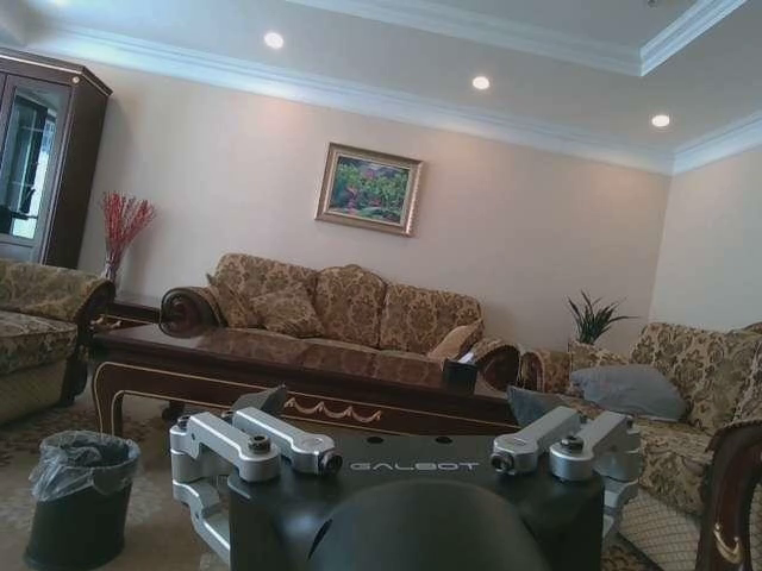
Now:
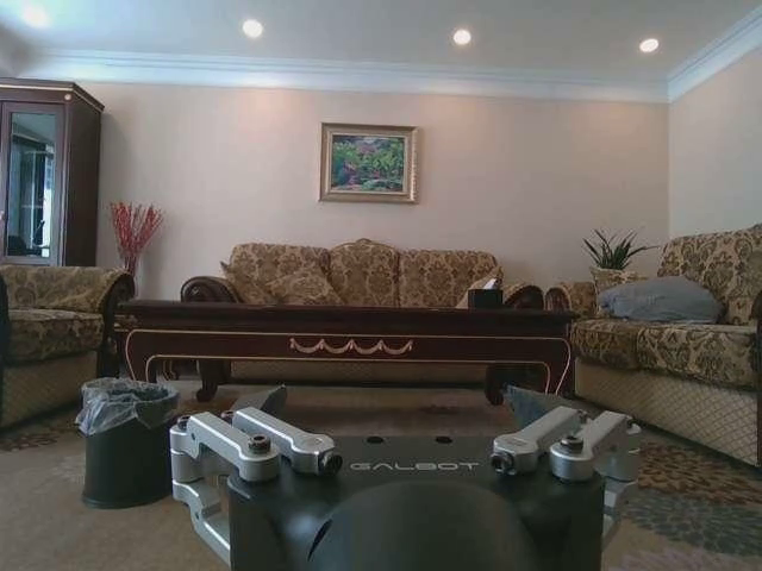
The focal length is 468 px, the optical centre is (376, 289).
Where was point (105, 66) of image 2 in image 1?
[119, 50]
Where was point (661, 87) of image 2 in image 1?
[667, 158]
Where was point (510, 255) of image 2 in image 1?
[494, 301]
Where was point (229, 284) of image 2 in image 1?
[211, 299]
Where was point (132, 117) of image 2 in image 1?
[139, 106]
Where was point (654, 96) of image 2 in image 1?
[658, 167]
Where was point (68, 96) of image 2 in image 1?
[76, 79]
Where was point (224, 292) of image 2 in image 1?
[206, 306]
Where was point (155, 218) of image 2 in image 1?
[147, 213]
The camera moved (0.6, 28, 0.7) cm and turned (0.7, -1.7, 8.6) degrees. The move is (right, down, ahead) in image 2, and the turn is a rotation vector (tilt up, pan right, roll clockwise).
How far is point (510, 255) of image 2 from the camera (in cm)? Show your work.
In image 1: (494, 301)
Lens distortion: small
Corrected for the turn = (494, 301) rotated by (-0.7, 1.7, -8.6) degrees = (510, 288)
Shift in y = 288 - 255 = 33 px
Pixels from centre = 288 - 289 = -1 px
Depth = (focal length × move down - pixels from centre × move ahead) / shift = (468 × 28 - (-1) × 0.7) / 33 = (13104 - (-0.7)) / 33 = 13104.7 / 33 = 397.1 cm
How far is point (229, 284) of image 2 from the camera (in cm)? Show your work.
In image 1: (211, 299)
Lens distortion: small
Corrected for the turn = (211, 299) rotated by (-0.7, 1.7, -8.6) degrees = (230, 328)
Shift in y = 328 - 284 = 44 px
Pixels from centre = 328 - 289 = 39 px
Depth = (focal length × move down - pixels from centre × move ahead) / shift = (468 × 28 - 39 × 0.7) / 44 = (13104 - 27.3) / 44 = 13076.7 / 44 = 297.2 cm
